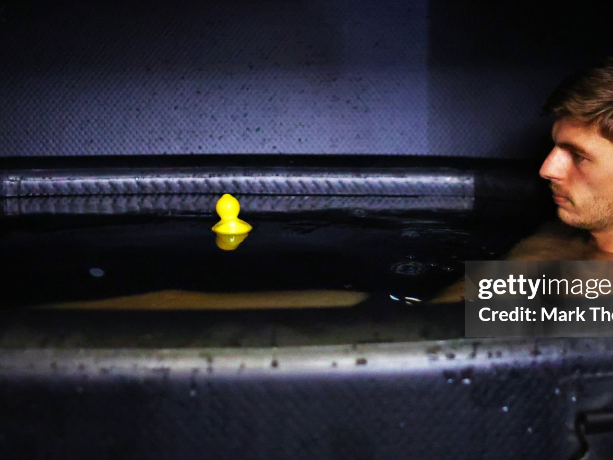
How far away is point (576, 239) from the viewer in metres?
1.75

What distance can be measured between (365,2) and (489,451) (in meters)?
2.33

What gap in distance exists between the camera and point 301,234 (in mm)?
2127

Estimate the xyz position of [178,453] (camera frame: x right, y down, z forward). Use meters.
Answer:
(-0.15, 0.26, 0.96)

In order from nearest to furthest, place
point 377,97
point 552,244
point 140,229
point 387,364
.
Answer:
point 387,364 < point 552,244 < point 140,229 < point 377,97

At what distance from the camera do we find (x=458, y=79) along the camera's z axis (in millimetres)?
2952

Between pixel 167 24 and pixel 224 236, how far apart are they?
50.5 inches

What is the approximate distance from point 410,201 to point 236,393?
1537 mm

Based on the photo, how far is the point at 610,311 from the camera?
978 mm

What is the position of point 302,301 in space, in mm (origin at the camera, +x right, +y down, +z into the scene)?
(-6, 124, 1418)

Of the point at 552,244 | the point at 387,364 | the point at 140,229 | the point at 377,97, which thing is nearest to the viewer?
the point at 387,364

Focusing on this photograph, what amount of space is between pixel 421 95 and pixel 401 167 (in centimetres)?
64

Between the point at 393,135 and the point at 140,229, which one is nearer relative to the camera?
the point at 140,229

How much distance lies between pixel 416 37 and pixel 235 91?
0.71 m

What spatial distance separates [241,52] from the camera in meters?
3.02

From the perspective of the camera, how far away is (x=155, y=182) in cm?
250

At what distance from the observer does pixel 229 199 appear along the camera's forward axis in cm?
209

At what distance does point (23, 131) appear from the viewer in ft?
9.94

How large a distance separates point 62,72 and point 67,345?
7.46ft

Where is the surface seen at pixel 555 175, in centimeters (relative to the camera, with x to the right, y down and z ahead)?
(48, -10, 153)

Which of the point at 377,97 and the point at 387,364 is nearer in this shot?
the point at 387,364

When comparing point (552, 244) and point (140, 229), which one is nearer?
point (552, 244)

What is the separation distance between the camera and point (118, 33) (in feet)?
9.98
